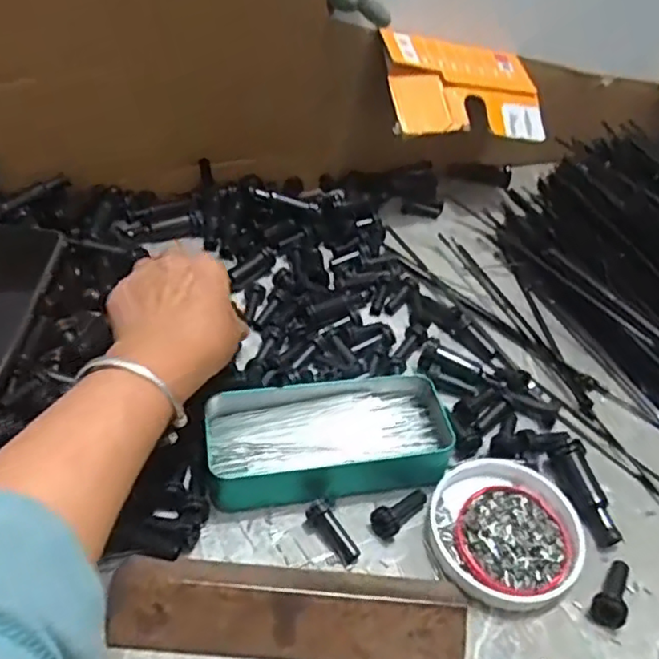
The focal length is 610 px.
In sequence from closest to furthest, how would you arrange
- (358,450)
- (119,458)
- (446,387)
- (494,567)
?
1. (119,458)
2. (494,567)
3. (358,450)
4. (446,387)

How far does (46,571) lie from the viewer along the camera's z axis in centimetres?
20.0

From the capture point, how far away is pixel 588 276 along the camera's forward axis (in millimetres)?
509

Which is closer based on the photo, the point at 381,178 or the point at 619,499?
the point at 619,499

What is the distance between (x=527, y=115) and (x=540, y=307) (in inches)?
7.92

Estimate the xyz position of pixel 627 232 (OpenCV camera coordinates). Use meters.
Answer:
(0.256, -0.083, 0.527)

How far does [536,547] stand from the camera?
1.171ft

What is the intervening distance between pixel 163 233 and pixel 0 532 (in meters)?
0.399

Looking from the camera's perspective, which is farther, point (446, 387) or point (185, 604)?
point (446, 387)

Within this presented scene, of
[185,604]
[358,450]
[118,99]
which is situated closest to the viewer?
[185,604]

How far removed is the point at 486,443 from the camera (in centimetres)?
42.1

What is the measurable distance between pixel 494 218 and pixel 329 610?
16.57 inches

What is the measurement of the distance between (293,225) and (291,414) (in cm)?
24.4

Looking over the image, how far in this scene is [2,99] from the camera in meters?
0.530

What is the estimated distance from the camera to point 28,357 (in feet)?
1.382

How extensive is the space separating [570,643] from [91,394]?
0.927 ft

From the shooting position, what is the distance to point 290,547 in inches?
14.15

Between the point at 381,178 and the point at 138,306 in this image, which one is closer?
the point at 138,306

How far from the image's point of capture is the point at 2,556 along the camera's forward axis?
0.193 metres

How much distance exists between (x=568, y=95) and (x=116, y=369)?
2.022ft

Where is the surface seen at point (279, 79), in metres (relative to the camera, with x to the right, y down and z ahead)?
(-0.044, -0.219, 0.539)

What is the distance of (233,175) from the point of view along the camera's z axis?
616 mm

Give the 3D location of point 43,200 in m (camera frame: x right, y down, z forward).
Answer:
(-0.255, -0.115, 0.548)
